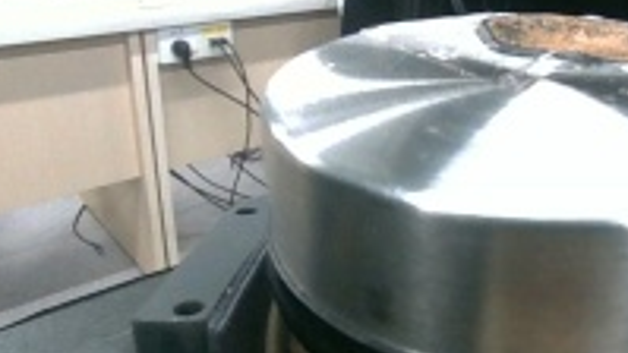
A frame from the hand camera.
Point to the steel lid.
(550, 196)
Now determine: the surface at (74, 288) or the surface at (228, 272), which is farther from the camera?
the surface at (74, 288)
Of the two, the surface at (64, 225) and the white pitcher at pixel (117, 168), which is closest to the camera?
There isn't a white pitcher in this view.
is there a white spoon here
no
